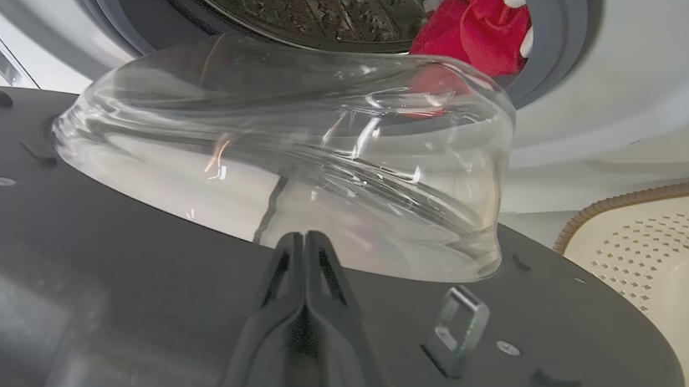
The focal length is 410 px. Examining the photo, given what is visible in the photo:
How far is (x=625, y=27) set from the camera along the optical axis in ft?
0.792

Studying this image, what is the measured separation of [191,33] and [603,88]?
330 millimetres

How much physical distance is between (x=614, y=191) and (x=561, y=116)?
7.22 inches

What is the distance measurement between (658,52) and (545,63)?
59 millimetres

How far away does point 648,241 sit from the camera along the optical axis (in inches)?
16.75

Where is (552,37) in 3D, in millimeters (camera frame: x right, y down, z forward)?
(122, -93, 261)

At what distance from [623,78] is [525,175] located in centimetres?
17.3

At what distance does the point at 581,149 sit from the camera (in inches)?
14.86

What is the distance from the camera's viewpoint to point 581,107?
331 millimetres

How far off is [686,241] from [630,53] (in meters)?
0.268

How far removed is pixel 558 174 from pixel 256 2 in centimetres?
36.2

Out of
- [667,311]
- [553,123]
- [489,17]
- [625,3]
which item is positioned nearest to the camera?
[625,3]

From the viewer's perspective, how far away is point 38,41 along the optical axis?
298mm

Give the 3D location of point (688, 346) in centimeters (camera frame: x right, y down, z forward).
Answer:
(33.9, 15.1, 43.0)

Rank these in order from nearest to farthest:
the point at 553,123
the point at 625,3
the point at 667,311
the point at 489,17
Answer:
1. the point at 625,3
2. the point at 489,17
3. the point at 553,123
4. the point at 667,311

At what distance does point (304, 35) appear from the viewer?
0.467 meters

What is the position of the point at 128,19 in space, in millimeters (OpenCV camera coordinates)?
(-156, -127, 283)

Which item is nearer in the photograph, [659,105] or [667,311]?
[659,105]

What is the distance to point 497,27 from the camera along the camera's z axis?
0.959 feet

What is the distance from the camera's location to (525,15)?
0.898 feet

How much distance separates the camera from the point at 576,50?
0.268m

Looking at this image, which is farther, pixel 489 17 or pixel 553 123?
pixel 553 123
